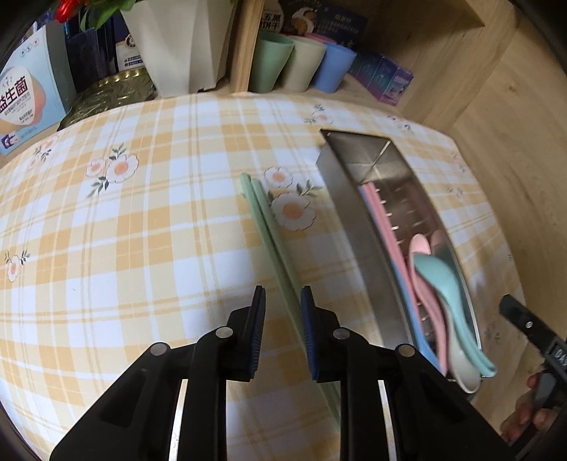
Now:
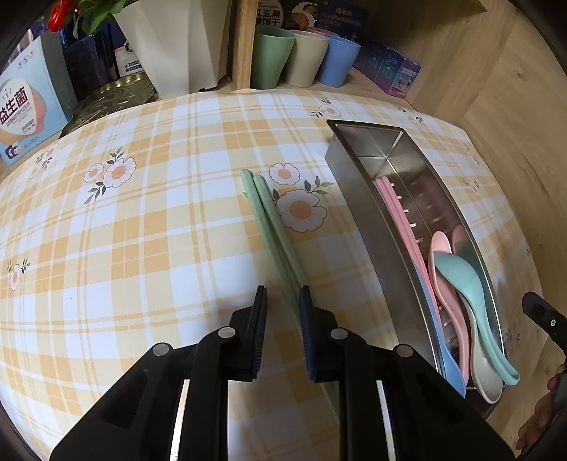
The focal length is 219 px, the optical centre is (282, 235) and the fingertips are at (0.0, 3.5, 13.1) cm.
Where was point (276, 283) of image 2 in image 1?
[270, 276]
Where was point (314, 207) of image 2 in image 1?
[305, 209]
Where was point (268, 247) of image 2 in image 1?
[263, 243]
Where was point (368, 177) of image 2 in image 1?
[355, 182]
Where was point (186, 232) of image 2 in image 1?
[189, 228]
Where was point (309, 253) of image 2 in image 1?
[299, 250]
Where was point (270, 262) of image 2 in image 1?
[266, 256]
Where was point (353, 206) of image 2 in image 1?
[340, 209]
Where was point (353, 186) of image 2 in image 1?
[341, 190]
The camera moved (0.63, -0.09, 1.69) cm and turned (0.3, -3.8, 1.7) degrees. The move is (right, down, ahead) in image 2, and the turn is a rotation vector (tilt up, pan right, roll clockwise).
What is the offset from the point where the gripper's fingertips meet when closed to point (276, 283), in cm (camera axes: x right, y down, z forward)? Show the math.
Same point in image 1: (270, 276)
Lens distortion: small
Without the rotation = (270, 276) rotated by (-0.3, 3.8, -1.7) degrees = (286, 277)
Shift in x = 286 - 276 = 10 px
Pixels from centre = 286 - 282 = 4 px
Depth = (focal length * move right - pixels from centre * move ahead) / shift = (219 * 0.63 - 4 * 1.69) / 10 = (137.97 - 6.76) / 10 = 131.21 / 10 = 13.1 cm
Right of the camera = (x - centre x) * depth / focal length = (276 - 282) * 13.1 / 219 = -0.4 cm
Down from the camera = (y - centre y) * depth / focal length = (283 - 235) * 13.1 / 219 = 2.9 cm
From the fingertips = (right, down, depth) - fingertips = (-0.4, 2.9, 13.1) - (0.0, 3.5, 13.1) = (-0.4, -0.6, 0.0) cm
If I closed now, would that point be between the fingertips? yes
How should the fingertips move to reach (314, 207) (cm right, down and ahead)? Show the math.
Same point in image 1: (305, 209)
Lens distortion: small
Without the rotation = (305, 209) rotated by (-0.3, 3.8, -1.7) degrees = (319, 209)
Shift in x = 319 - 314 = 5 px, too small to triangulate
Depth ≈ 16.9 cm
Right of the camera = (x - centre x) * depth / focal length = (314 - 282) * 16.9 / 219 = 2.5 cm
Down from the camera = (y - centre y) * depth / focal length = (207 - 235) * 16.9 / 219 = -2.2 cm
From the fingertips = (right, down, depth) - fingertips = (2.5, -2.2, 16.9) - (0.0, 3.5, 13.1) = (2.5, -5.7, 3.8) cm
If I closed now, would that point be between the fingertips? no
